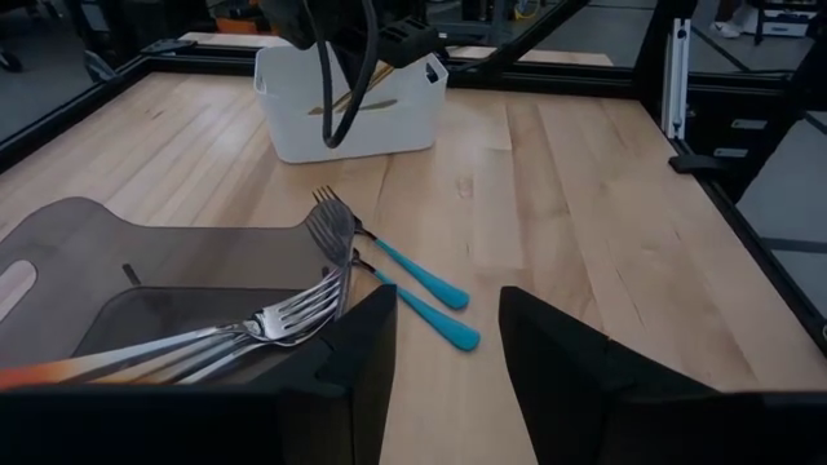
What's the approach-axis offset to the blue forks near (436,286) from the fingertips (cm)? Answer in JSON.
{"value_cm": 19.2}
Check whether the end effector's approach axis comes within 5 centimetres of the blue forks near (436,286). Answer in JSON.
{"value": false}
